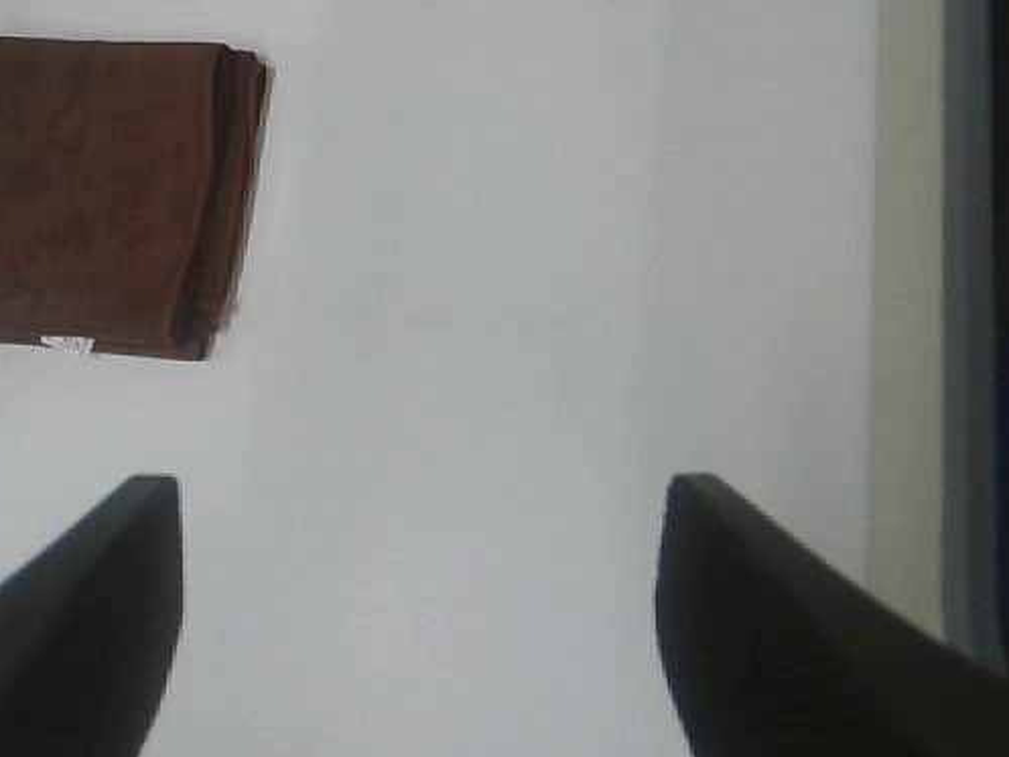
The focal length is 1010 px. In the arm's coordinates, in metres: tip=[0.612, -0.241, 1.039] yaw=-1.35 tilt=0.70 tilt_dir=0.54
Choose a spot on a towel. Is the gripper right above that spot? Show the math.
Towel: pixel (78, 197)
Where the gripper would land: (596, 579)
Error right in the image: about -0.233 m
Error up in the image: about 0.174 m
Image right, in the arm's axes = (cos(yaw), sin(yaw)) = (cos(-1.35), sin(-1.35)) = (0.219, -0.976)
Image up, in the arm's axes = (-sin(yaw), cos(yaw)) = (0.976, 0.219)
Move = error right * image right + error up * image up = -0.233 * (0.219, -0.976) + 0.174 * (0.976, 0.219) = (0.119, 0.266) m
New position = tip + move = (0.612, -0.241) + (0.119, 0.266) = (0.731, 0.025) m
Length of the move = sqrt(0.119^2 + 0.266^2) = 0.291 m
Lined up (within 0.02 m)? 0.291 >= 0.02, so no
